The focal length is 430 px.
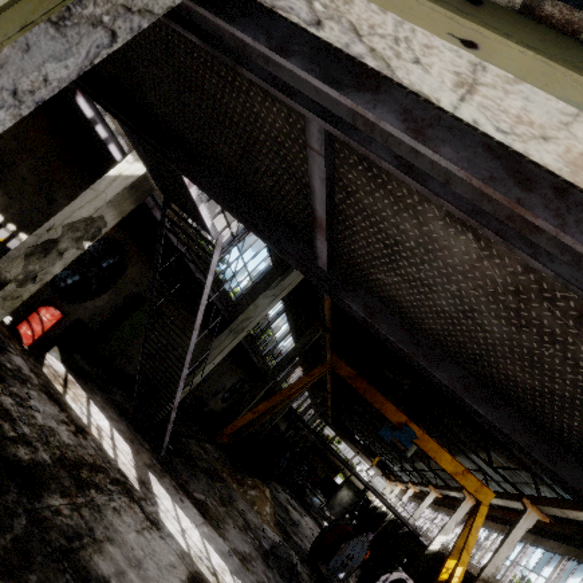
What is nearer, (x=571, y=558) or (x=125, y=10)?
(x=125, y=10)

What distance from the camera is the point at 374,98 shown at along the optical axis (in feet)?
5.60

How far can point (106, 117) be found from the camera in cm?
613

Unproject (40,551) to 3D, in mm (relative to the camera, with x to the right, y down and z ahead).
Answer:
(-2707, 2813, 4561)

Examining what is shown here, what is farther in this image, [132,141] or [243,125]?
[132,141]

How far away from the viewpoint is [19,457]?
18.7 feet

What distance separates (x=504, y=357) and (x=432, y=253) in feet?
2.80

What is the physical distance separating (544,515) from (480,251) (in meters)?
21.1

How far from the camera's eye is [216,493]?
12.5 meters

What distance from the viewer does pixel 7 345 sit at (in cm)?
865

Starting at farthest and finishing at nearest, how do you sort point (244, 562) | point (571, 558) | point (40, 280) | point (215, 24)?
point (571, 558) > point (244, 562) > point (40, 280) > point (215, 24)

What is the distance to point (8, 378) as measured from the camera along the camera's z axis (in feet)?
24.3

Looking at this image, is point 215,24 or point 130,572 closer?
point 215,24

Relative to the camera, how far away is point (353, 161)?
2.33 metres

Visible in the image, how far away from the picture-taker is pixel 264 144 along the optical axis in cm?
297

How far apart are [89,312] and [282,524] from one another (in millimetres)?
11031

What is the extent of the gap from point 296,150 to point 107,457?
25.1 ft

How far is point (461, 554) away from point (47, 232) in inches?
745

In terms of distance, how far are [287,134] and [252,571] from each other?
10.0 meters

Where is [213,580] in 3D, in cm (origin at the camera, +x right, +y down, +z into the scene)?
(-138, 513, 747)

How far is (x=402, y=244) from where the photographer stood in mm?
2582

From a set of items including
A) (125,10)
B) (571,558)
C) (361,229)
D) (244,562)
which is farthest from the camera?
(571,558)

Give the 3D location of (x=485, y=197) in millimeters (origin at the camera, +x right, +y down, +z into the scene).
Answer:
(743, -357, 1652)
